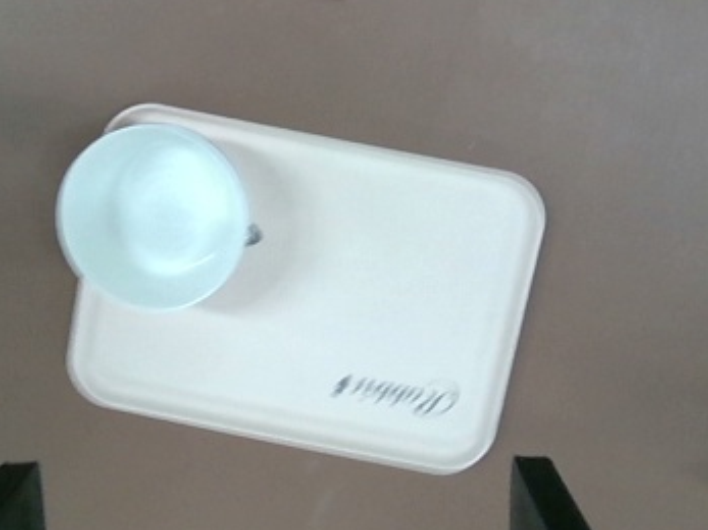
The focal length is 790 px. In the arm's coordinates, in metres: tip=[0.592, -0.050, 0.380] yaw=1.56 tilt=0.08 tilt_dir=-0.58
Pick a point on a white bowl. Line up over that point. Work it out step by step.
White bowl: at (149, 198)
Going straight down, the gripper lands at: (340, 179)
Offset right in the image ~ -0.128 m
Offset up in the image ~ -0.008 m
Image right, in the arm's axes = (cos(yaw), sin(yaw)) = (cos(1.56), sin(1.56)) = (0.011, 1.000)
Image up, in the arm's axes = (-sin(yaw), cos(yaw)) = (-1.000, 0.011)
Move = offset right * image right + offset up * image up = -0.128 * (0.011, 1.000) + (-0.008) * (-1.000, 0.011) = (0.007, -0.128) m
Goal = tip + move = (0.592, -0.050) + (0.007, -0.128) = (0.599, -0.178) m
Length of the move = sqrt(0.007**2 + (-0.128)**2) = 0.128 m
Lined up to begin with (within 0.02 m)? 0.128 >= 0.02, so no
